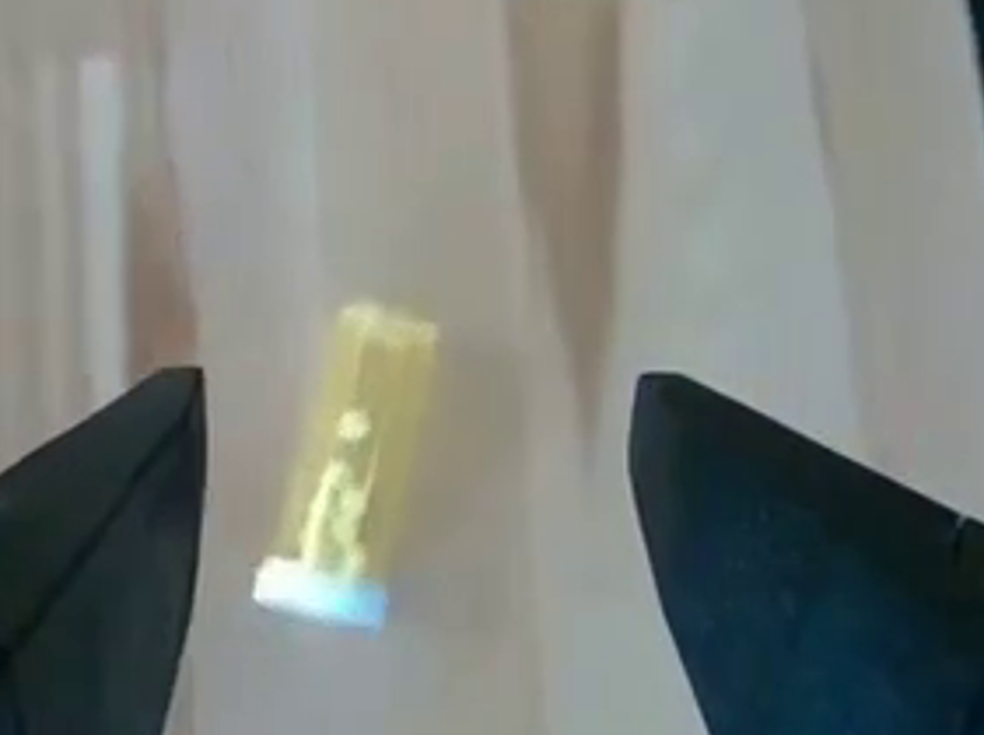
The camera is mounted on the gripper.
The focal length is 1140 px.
The camera's distance to the yellow bottle comes out to 0.244m.
The physical width of the yellow bottle comes out to 0.024m.
A ruler laid along the yellow bottle would read about 0.069m.
